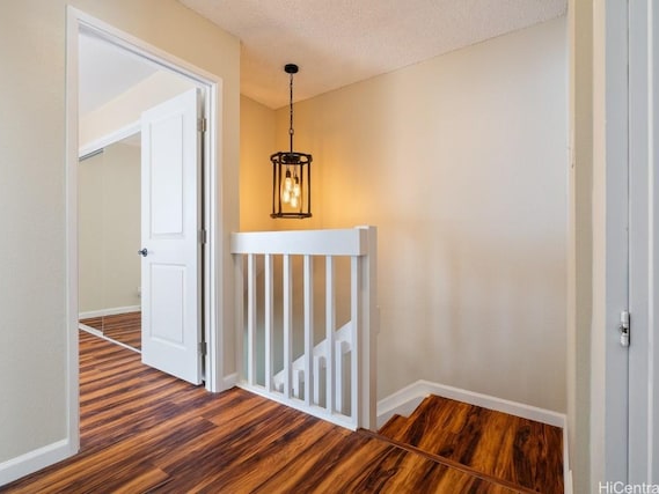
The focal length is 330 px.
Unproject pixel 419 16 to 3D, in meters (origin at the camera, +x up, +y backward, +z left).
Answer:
(1.50, -2.17, -0.58)

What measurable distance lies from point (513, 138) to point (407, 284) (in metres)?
1.32

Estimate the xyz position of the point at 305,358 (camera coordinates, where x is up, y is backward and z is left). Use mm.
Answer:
(-685, -2052, 151)

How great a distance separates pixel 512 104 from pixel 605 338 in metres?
2.15

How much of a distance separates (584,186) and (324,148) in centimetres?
256

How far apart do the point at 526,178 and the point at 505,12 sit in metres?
1.07

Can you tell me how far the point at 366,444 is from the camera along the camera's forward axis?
5.38 ft

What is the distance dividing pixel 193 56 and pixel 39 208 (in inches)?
49.8

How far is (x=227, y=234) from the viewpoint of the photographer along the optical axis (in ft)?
7.48

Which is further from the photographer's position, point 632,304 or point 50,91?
point 50,91

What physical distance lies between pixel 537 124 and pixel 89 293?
435 cm

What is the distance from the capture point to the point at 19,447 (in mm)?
1380

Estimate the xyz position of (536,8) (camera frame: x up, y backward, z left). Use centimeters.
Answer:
(150, -213, -130)

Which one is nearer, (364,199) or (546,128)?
(546,128)

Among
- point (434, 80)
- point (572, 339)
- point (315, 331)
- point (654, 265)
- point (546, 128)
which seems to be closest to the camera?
point (654, 265)

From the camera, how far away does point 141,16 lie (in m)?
1.78

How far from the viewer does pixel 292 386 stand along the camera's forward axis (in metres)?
2.14

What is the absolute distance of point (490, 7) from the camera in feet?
6.90

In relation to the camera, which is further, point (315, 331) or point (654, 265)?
point (315, 331)

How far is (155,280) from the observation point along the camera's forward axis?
2.58 m

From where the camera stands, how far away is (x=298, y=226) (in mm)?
3478

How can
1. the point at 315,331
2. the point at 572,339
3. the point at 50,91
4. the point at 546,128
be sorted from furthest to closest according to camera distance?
the point at 315,331 > the point at 546,128 > the point at 50,91 > the point at 572,339

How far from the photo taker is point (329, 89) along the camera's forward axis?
3.22 metres
